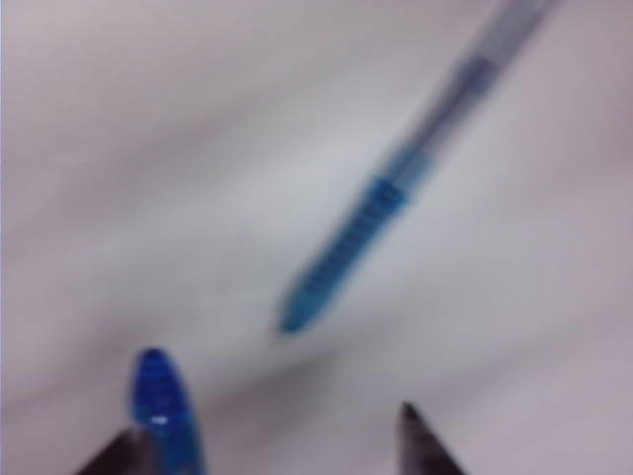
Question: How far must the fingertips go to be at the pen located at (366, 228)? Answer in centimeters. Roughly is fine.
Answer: I'd put it at 5 cm.

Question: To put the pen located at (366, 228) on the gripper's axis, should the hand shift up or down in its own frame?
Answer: Go up.

